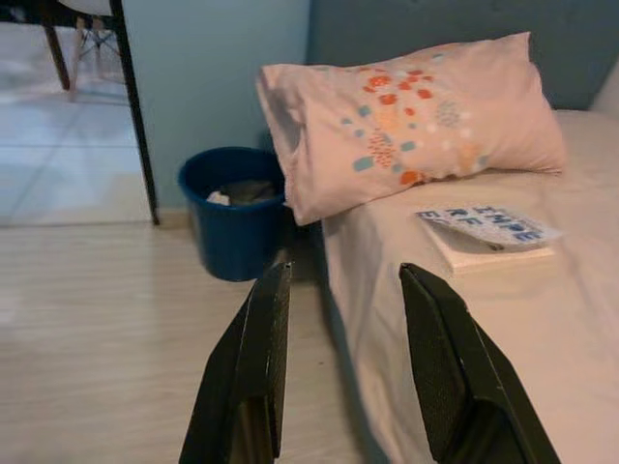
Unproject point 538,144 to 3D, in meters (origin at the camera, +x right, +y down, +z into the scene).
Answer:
(0.464, -0.172, 0.799)

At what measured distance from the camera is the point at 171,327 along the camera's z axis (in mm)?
960

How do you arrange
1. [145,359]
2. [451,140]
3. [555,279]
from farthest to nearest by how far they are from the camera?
[145,359] > [451,140] > [555,279]

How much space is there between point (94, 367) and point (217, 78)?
731 millimetres

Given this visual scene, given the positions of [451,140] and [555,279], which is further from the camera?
[451,140]

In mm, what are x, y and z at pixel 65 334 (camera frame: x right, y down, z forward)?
(-575, 249, 909)

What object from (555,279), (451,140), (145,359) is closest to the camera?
(555,279)

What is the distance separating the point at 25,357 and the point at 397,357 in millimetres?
829

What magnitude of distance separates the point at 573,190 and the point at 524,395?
0.89m

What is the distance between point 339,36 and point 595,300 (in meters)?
0.72

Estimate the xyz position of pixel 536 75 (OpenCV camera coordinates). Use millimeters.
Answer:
(486, -330, 843)

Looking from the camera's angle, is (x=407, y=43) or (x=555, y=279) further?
(x=407, y=43)

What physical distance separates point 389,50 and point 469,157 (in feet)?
1.17

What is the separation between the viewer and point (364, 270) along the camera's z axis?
64.7 cm

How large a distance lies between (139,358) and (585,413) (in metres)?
0.83

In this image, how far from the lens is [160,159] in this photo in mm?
1096

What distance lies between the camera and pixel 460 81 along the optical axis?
788 millimetres

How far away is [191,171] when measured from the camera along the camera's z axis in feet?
3.43

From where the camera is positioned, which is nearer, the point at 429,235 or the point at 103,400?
the point at 429,235

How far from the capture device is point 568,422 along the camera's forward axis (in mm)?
396

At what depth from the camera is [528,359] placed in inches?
17.95

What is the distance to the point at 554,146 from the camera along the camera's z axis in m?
0.81

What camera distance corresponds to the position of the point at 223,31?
90.1 cm
